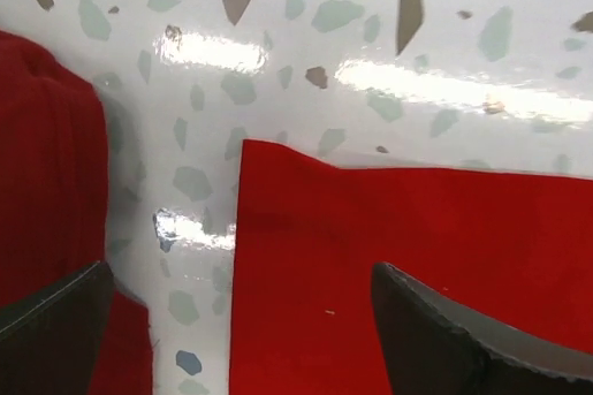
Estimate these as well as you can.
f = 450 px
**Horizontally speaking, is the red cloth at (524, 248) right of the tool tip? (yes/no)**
yes

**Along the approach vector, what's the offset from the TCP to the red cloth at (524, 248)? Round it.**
0.04 m.

